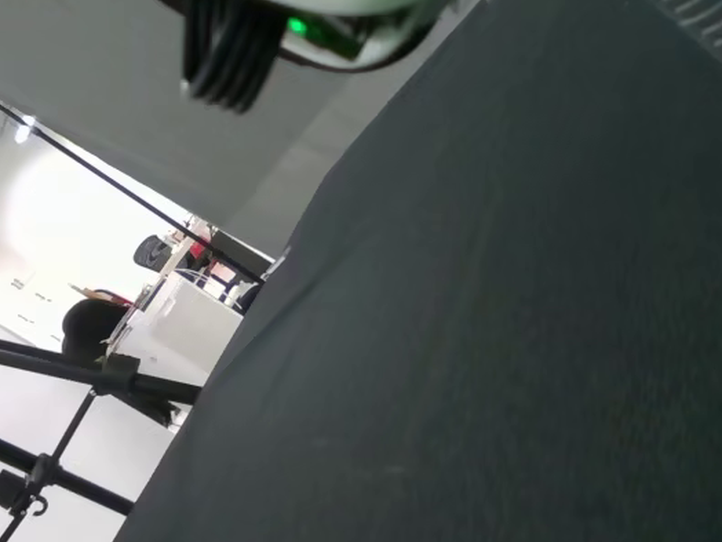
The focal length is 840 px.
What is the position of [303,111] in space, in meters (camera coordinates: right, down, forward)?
(-0.143, -0.401, 2.100)

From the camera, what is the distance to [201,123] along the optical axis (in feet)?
7.257

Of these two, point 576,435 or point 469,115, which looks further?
point 469,115

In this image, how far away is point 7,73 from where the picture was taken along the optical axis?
222.9 cm

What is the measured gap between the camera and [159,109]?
2203 millimetres

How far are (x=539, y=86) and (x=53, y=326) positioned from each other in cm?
685.8

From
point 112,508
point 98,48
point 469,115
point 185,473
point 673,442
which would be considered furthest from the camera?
point 98,48

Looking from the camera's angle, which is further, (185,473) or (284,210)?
(284,210)

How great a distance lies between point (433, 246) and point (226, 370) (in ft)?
1.252

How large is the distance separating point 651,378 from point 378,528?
4.35 inches

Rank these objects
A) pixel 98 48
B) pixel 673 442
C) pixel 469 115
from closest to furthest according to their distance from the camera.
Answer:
pixel 673 442 < pixel 469 115 < pixel 98 48

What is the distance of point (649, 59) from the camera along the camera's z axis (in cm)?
31.4

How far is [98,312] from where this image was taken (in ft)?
10.504

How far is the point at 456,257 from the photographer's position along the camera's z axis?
365 mm

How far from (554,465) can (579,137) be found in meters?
0.163

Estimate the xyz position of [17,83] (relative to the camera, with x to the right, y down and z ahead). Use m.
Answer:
(-0.918, -0.502, 2.248)

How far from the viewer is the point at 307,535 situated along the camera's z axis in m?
0.315

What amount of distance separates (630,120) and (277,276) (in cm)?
55.5

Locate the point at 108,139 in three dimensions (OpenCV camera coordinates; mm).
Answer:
(-705, -366, 2342)

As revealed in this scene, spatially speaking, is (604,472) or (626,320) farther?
(626,320)

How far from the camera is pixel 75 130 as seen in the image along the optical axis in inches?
92.23

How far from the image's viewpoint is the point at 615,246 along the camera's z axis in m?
0.244

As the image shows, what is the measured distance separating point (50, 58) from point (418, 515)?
2.164 m
